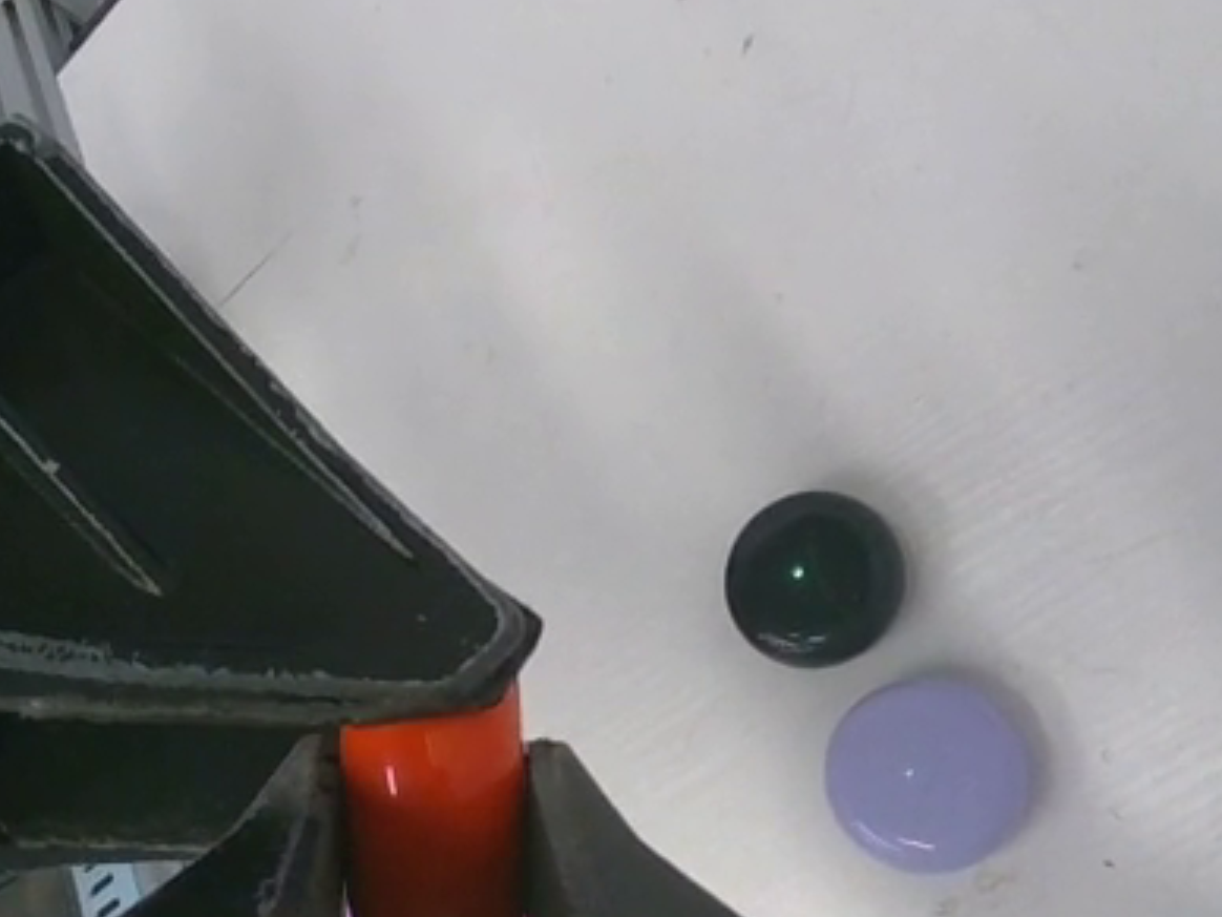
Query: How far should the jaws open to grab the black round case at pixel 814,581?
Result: 4.6 centimeters
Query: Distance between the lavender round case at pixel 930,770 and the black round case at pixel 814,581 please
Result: 5.7 centimeters
